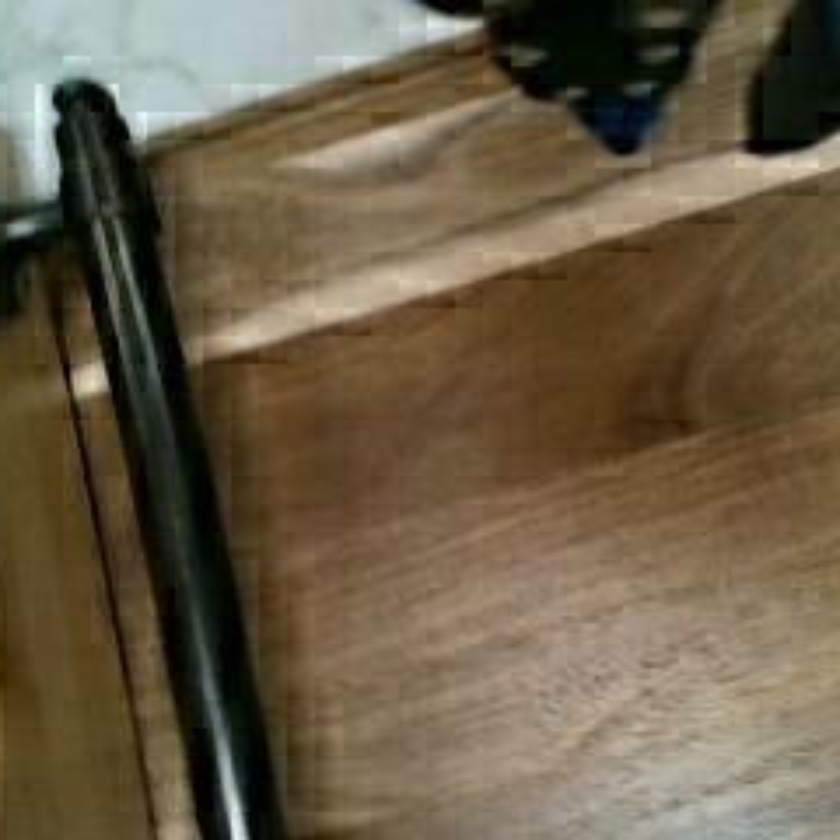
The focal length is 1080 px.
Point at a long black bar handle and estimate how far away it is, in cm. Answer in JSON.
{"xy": [110, 218], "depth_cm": 30.3}
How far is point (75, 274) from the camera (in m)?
0.37
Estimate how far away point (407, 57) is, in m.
0.39
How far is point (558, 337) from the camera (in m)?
0.35
